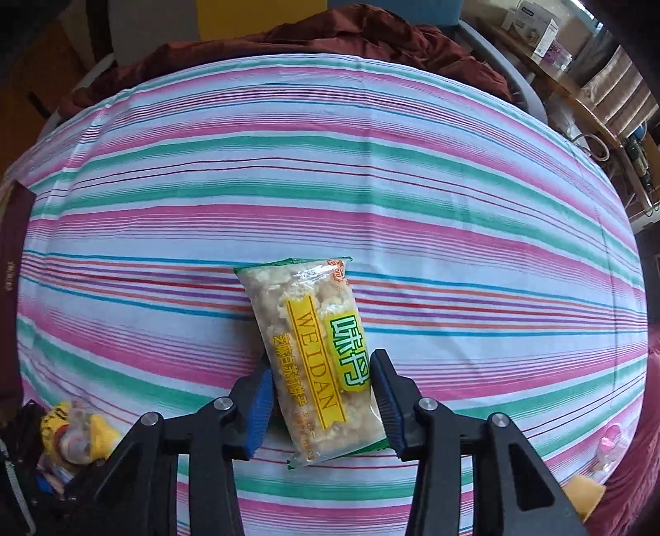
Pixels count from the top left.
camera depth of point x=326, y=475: 11 cm
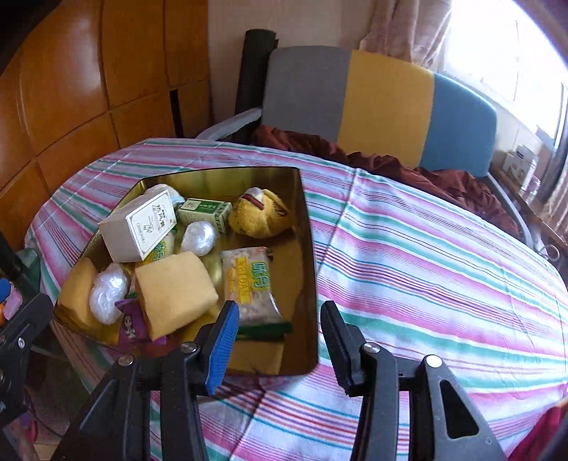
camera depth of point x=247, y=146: 49 cm
